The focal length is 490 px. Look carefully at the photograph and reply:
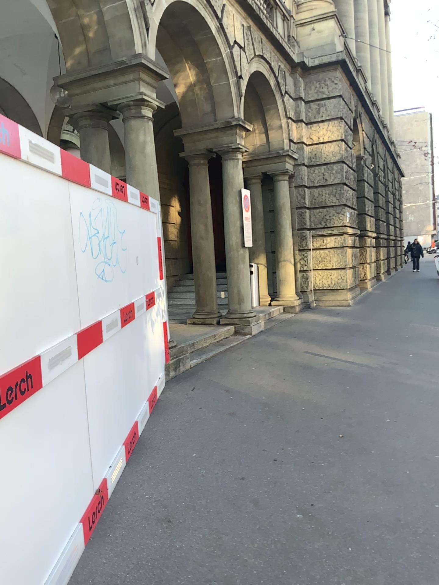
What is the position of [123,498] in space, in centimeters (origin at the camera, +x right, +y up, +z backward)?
(-60, -134, -306)

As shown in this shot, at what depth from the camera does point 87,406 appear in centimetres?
279

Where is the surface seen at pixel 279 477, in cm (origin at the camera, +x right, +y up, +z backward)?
(40, -128, -325)

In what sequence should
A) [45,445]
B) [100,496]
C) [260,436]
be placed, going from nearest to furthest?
1. [45,445]
2. [100,496]
3. [260,436]

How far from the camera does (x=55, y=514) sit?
223cm

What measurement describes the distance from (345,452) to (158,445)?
1450 mm

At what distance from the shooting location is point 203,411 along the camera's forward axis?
4.63 metres

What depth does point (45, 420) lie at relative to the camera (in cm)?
219

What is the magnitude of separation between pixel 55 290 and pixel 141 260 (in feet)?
6.67

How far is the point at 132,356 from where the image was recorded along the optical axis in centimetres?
403

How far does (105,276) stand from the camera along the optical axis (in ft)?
10.9

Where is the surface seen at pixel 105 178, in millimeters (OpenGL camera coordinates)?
(-798, 759, -3414)

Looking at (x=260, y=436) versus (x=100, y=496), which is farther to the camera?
(x=260, y=436)

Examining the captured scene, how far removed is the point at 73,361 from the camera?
8.46 ft

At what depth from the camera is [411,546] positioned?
8.16 ft

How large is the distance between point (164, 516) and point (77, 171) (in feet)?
6.83

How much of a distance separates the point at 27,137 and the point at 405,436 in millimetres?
3412

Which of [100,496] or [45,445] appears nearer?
[45,445]

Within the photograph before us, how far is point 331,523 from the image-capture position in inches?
106

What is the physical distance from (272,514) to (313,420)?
4.99 ft

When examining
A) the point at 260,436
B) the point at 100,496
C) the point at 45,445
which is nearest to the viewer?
the point at 45,445

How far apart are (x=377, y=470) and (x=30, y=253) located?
263cm
